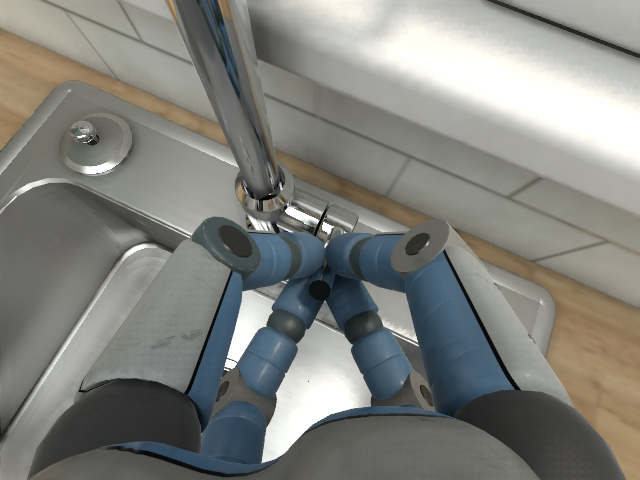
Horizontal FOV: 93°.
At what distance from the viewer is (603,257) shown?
0.756ft

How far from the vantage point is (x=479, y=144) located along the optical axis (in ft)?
0.40

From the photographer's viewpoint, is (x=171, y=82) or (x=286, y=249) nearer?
(x=286, y=249)

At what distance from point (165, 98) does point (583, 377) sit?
18.44 inches

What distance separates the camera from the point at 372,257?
0.356 feet

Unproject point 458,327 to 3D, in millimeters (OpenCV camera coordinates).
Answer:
(28, 17, 60)

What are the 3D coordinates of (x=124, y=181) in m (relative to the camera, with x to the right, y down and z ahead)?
(-0.186, -0.056, 0.288)

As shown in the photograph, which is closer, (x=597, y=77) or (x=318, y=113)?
(x=597, y=77)

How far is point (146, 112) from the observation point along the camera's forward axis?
0.31 m

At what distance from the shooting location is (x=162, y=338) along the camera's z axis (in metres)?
0.06

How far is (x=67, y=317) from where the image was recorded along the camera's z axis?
0.40 metres

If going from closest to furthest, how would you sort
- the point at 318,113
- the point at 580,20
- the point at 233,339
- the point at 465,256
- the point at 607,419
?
the point at 465,256 → the point at 580,20 → the point at 318,113 → the point at 607,419 → the point at 233,339

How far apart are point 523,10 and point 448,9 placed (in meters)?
0.03

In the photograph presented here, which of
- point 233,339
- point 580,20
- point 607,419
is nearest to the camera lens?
point 580,20

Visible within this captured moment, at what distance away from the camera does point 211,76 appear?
10.4 cm

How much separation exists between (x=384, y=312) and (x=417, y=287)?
19.9 centimetres

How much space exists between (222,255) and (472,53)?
0.11m

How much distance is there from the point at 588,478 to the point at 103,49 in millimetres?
385

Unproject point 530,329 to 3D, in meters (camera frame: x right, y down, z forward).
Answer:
(0.187, 0.079, 0.268)

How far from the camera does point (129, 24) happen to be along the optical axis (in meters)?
0.22

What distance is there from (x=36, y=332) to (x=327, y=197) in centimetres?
38.6

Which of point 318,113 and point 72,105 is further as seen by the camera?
point 72,105

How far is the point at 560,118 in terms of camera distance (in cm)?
10.3
